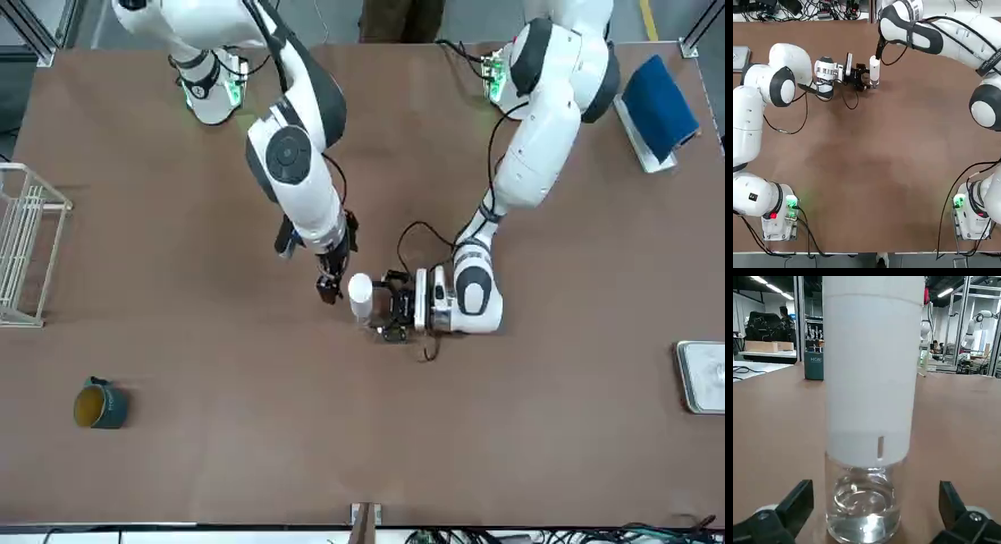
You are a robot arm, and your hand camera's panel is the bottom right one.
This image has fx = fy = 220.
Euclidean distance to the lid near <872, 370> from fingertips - 8.2 cm.
